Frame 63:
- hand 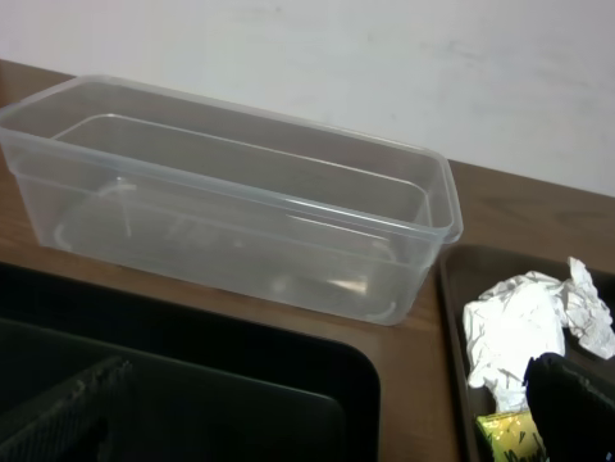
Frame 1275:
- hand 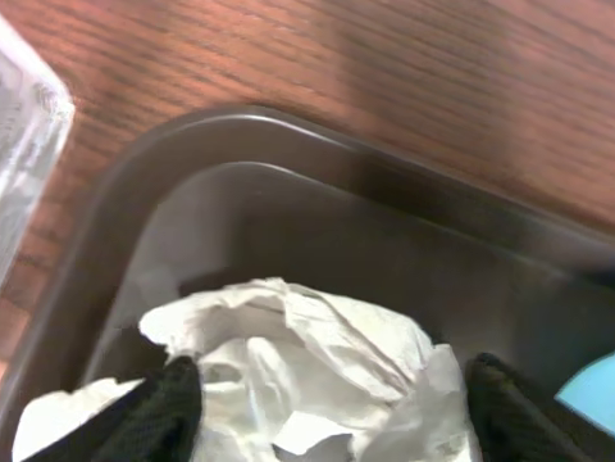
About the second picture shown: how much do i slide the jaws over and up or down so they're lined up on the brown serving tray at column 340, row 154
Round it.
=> Right by 0 cm / up by 3 cm.
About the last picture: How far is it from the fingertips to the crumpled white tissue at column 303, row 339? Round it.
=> 2 cm.
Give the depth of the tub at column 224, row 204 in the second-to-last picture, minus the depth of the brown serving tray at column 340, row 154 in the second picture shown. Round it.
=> 12 cm.
